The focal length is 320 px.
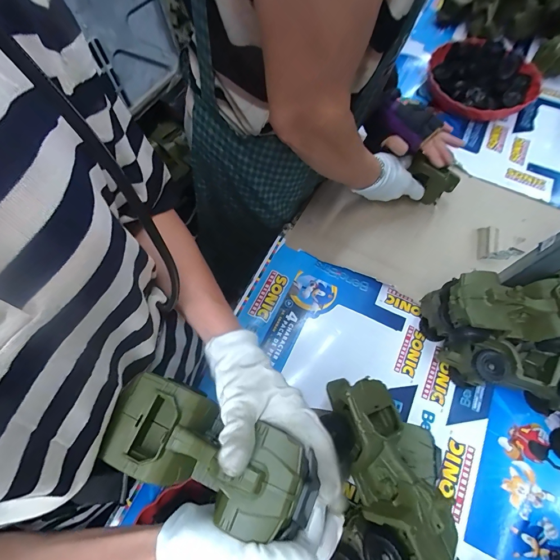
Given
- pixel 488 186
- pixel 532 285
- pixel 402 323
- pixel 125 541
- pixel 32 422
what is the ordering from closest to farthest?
1. pixel 32 422
2. pixel 125 541
3. pixel 532 285
4. pixel 402 323
5. pixel 488 186

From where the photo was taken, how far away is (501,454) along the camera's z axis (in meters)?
0.451

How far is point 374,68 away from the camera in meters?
0.335

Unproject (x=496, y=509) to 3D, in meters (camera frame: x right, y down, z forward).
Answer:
(0.287, 0.303, 0.425)

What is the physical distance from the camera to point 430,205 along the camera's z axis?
63.0cm

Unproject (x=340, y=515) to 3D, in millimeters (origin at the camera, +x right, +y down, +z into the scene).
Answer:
(51, 200, 272)

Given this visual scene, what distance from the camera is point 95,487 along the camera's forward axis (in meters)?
0.271

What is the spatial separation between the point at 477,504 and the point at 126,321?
19.63 inches

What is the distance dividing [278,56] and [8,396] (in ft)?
0.994

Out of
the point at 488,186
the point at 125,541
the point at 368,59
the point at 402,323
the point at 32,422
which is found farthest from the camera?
the point at 488,186

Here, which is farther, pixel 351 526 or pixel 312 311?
pixel 312 311

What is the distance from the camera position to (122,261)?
22.9 centimetres

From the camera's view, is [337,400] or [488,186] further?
[488,186]

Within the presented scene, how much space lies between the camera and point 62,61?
206mm

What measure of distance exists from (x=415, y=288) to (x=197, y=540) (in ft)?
1.486

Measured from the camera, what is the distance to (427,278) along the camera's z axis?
0.548 meters

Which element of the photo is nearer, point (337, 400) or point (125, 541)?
point (125, 541)

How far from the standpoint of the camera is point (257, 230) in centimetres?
63.5

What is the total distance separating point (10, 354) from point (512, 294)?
469mm

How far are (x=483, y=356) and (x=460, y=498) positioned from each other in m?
0.193

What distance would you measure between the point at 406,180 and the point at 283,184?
22.3 cm

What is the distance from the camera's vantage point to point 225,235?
0.779 metres

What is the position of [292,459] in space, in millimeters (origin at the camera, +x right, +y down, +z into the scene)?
(10, 145, 258)
